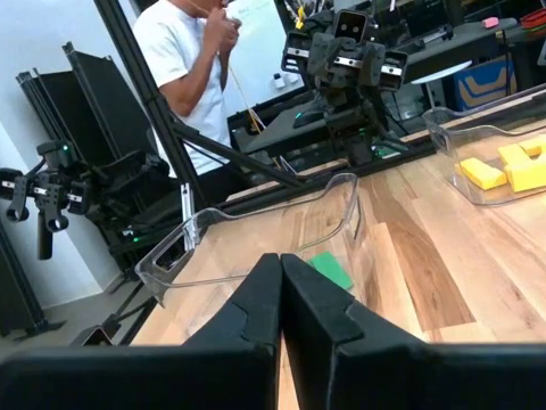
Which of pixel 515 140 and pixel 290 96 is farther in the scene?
pixel 290 96

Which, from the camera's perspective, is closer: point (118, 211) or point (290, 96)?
point (118, 211)

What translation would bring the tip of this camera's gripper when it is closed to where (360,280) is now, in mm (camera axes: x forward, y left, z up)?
(322, -96, -68)

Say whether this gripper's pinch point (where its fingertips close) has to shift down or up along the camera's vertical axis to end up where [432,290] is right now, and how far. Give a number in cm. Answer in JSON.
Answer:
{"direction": "down", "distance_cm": 6.6}

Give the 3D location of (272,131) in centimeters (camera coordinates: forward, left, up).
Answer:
(136.3, 0.5, 27.0)

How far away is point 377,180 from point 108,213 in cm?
61.9

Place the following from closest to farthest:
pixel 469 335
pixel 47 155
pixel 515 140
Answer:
1. pixel 469 335
2. pixel 515 140
3. pixel 47 155

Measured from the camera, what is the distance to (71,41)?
2937mm

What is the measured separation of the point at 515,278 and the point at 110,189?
0.803 m

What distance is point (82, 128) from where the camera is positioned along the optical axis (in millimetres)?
2656

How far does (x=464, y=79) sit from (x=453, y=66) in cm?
201.4

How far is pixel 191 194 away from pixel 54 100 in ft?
7.512

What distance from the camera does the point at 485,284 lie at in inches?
14.04

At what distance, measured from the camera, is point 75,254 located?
2.887 m

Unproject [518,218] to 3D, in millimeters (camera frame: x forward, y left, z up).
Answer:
(434, -276, -15)

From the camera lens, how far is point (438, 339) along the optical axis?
1.037 feet

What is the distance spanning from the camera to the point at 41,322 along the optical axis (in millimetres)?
2816

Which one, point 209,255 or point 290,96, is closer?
point 209,255

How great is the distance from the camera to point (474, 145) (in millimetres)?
685

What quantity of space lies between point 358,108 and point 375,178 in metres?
0.134

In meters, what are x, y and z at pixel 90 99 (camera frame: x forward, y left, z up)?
(2.611, 1.340, 0.772)

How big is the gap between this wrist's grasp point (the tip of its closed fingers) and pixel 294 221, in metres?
0.563

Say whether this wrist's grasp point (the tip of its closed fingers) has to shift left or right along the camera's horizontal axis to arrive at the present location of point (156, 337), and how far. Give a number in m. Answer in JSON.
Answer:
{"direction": "left", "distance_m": 0.157}

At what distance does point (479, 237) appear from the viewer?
0.427 meters

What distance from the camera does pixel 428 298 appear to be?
14.42 inches

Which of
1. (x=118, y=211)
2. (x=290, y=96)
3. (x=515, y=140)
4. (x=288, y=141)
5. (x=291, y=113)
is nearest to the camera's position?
(x=515, y=140)

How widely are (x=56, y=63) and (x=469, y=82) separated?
3127 millimetres
